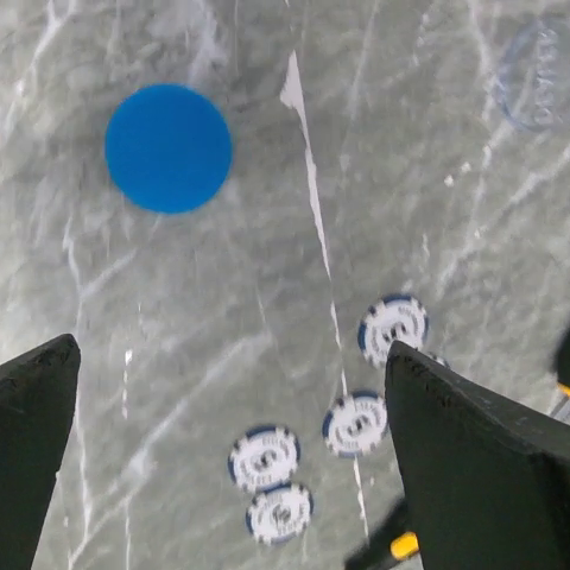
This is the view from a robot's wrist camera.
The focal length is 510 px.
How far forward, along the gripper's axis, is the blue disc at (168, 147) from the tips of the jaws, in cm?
9.0 centimetres
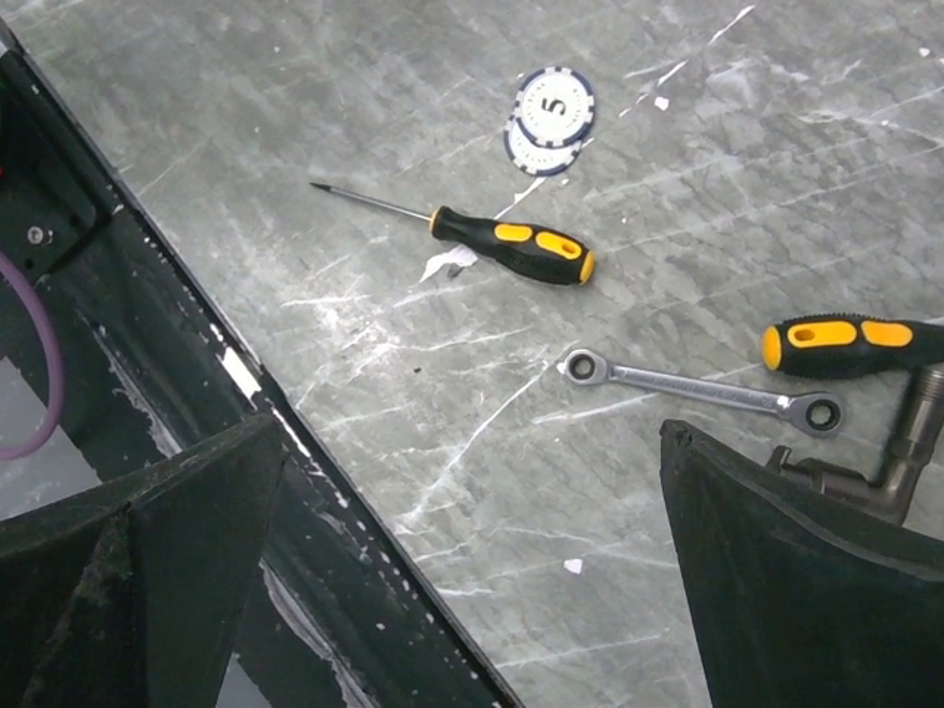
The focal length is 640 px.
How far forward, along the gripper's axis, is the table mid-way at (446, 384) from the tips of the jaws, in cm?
12.9 centimetres
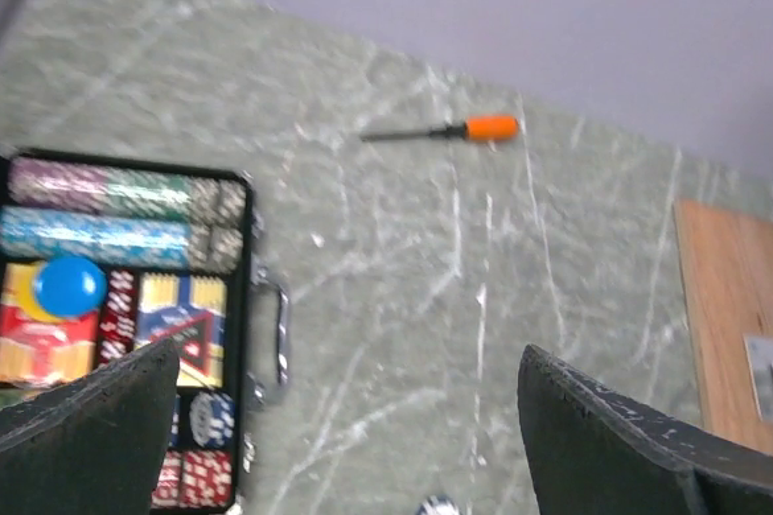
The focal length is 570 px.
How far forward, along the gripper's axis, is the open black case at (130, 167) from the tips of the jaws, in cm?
30.2 centimetres
